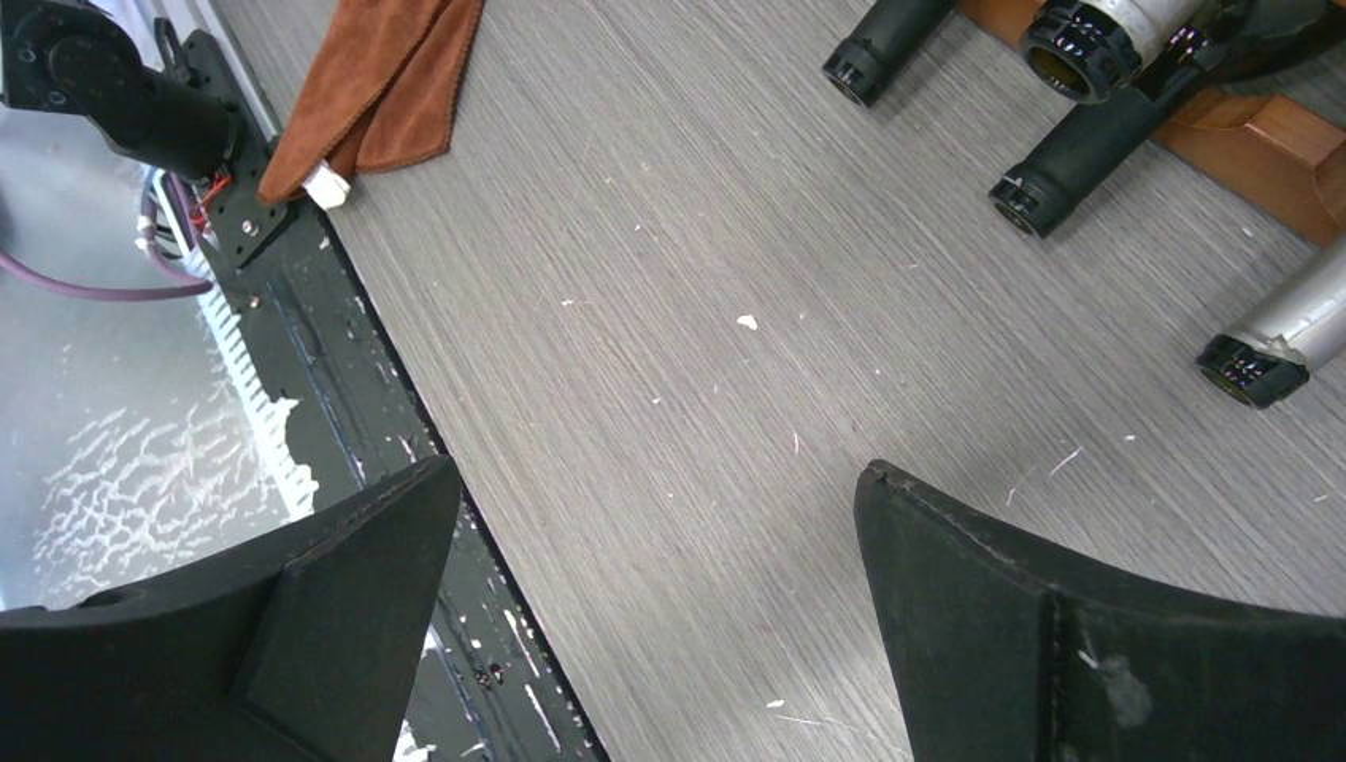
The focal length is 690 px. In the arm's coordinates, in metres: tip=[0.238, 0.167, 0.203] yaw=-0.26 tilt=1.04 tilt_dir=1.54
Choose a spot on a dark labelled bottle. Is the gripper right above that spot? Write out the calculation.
Dark labelled bottle: at (1230, 48)
Where the gripper would land: (805, 474)
Error right in the image ≈ 0.163 m
Error up in the image ≈ 0.147 m
Image right, in the arm's axes = (cos(yaw), sin(yaw)) = (cos(-0.26), sin(-0.26)) = (0.966, -0.257)
Image up, in the arm's axes = (-sin(yaw), cos(yaw)) = (0.257, 0.966)
Move = error right * image right + error up * image up = 0.163 * (0.966, -0.257) + 0.147 * (0.257, 0.966) = (0.195, 0.100) m
Target = tip + move = (0.238, 0.167) + (0.195, 0.100) = (0.433, 0.267) m
Length of the move = sqrt(0.195^2 + 0.100^2) = 0.219 m
Lined up (within 0.02 m)? 0.219 >= 0.02, so no
